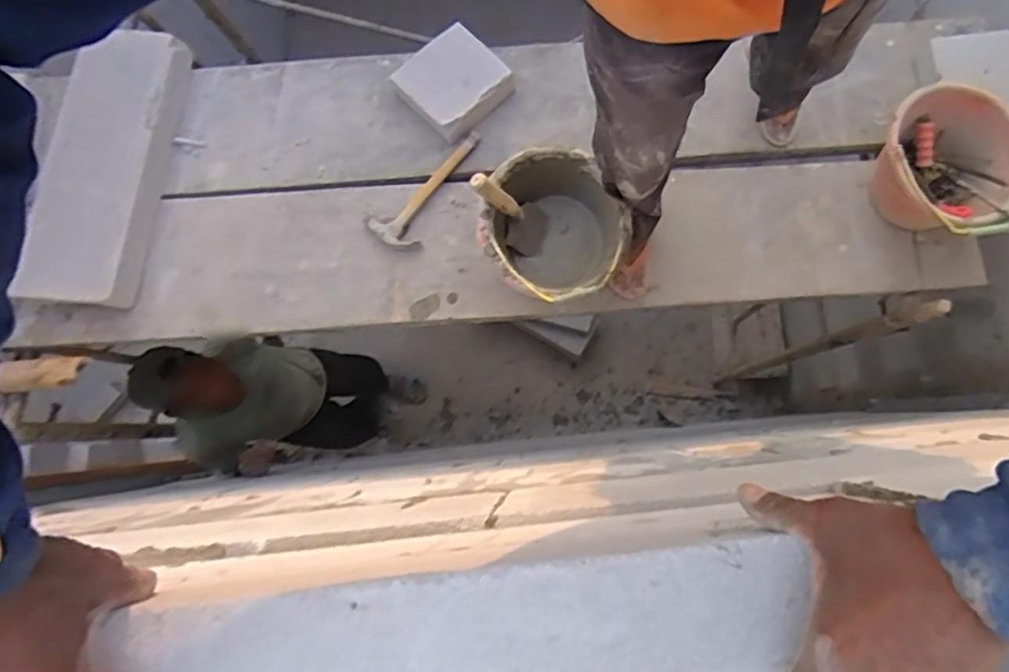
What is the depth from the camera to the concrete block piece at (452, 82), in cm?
138.7
